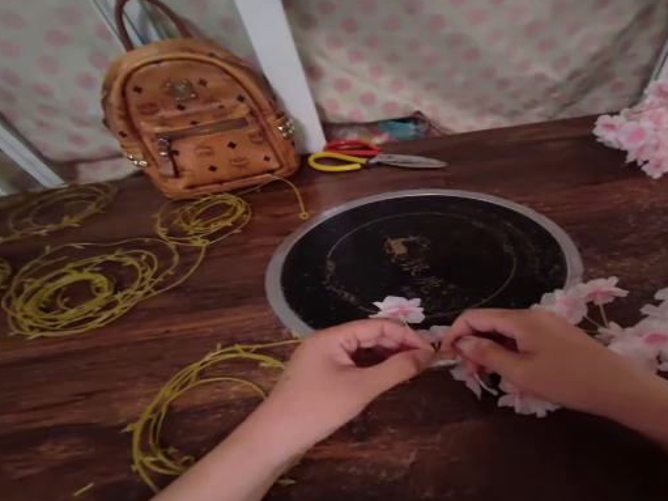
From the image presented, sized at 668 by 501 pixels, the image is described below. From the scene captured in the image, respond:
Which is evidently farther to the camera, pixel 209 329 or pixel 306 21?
pixel 306 21

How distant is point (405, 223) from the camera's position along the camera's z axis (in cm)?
47.1

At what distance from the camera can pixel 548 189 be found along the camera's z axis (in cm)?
47.6

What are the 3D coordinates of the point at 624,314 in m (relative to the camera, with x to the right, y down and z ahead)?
(0.255, 0.074, 0.318)

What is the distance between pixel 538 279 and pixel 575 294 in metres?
0.055

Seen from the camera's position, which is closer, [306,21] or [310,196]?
[310,196]

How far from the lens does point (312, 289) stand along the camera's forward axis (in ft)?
1.344

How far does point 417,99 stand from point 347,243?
0.460 metres

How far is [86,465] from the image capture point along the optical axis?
1.010 feet

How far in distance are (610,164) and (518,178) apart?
122 millimetres

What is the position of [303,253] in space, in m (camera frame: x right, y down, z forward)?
(-0.031, 0.006, 0.461)

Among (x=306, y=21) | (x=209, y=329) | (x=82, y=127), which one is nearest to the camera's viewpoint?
(x=209, y=329)

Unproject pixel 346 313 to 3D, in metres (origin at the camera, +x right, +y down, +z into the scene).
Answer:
(0.013, 0.078, 0.378)

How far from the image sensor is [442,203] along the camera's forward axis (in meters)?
0.494

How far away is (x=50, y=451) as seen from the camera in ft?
1.068

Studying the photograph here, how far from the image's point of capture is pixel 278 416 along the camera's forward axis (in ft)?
0.743

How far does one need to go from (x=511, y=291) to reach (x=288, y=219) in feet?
0.964

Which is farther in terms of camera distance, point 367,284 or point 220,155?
point 220,155

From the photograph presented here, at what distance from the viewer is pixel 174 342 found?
15.20 inches

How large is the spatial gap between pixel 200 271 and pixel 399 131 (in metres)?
0.487

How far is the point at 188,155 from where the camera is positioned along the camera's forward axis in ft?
1.798

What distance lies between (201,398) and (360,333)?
0.156m

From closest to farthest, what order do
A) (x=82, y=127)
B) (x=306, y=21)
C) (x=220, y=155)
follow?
(x=220, y=155)
(x=306, y=21)
(x=82, y=127)
